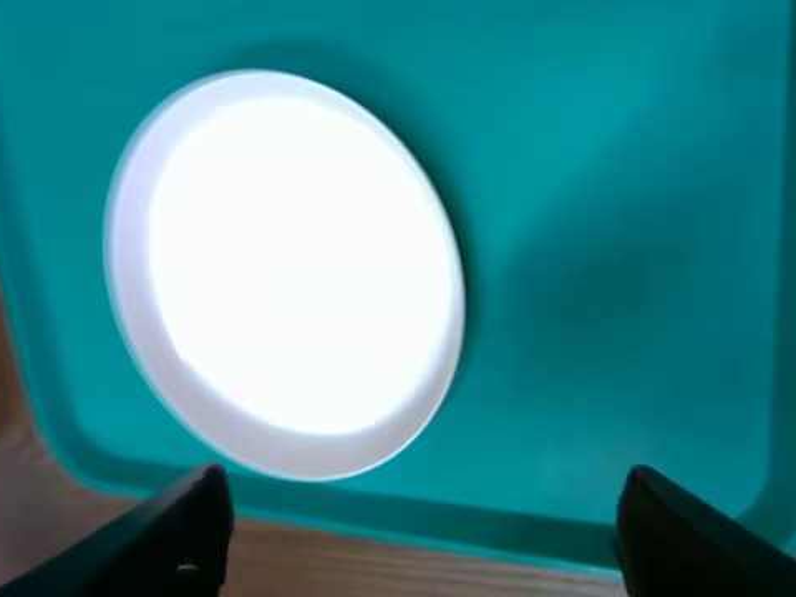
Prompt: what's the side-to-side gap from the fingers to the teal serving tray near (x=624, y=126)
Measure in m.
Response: Close to 0.073 meters to the right.

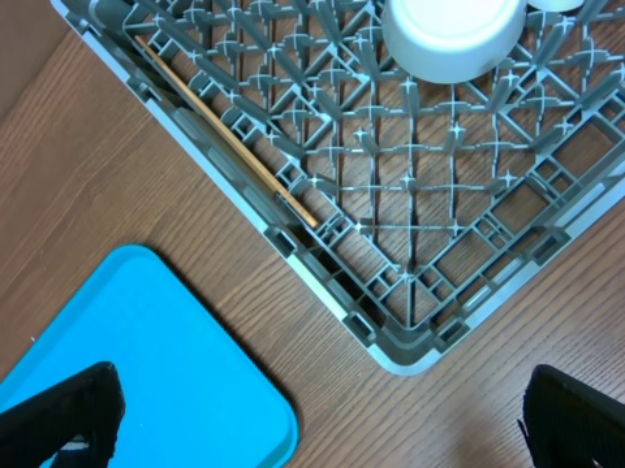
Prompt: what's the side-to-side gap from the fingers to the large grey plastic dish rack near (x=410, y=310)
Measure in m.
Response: Close to 0.082 meters to the right.

